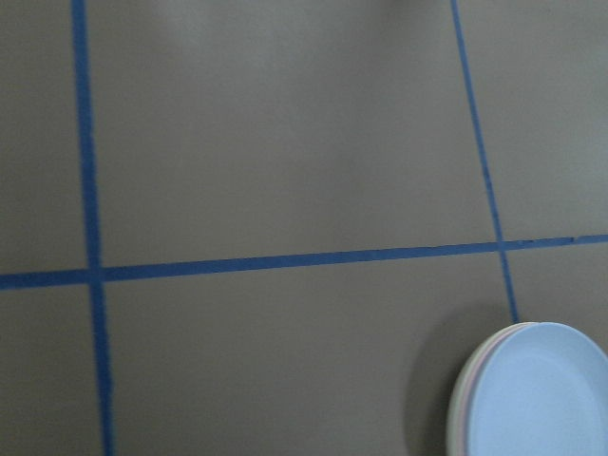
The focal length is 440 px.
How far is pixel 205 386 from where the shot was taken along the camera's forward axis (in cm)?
32.7

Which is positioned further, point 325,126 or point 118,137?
point 325,126

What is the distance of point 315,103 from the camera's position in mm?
414

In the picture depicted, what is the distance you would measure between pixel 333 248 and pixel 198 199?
12.6cm

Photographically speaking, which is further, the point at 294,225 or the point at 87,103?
the point at 294,225

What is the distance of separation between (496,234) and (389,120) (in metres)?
0.18

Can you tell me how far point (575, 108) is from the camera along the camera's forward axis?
0.60 meters

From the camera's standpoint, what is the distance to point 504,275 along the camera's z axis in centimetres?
48.1

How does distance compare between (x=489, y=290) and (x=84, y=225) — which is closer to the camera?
(x=84, y=225)

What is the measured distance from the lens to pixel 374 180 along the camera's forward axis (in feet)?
1.40

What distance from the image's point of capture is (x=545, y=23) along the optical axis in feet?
1.98

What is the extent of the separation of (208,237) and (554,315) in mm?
404

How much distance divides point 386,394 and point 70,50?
376 millimetres

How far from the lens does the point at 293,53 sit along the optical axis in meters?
0.41

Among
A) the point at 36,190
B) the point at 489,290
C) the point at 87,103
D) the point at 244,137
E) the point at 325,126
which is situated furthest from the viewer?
the point at 489,290

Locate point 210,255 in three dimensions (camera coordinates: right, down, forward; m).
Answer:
(-0.073, 0.019, 0.345)

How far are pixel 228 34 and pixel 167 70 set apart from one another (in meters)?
0.07

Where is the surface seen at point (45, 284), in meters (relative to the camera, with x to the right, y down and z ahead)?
(-0.173, 0.036, 0.294)

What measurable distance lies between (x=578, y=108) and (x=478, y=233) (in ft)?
0.92

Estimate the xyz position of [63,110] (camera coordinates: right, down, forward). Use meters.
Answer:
(-0.174, -0.086, 0.317)

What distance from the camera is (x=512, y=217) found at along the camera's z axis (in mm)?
504

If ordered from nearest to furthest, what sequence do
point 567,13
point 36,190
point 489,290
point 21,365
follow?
point 21,365
point 36,190
point 489,290
point 567,13

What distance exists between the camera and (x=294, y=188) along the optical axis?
0.39 m
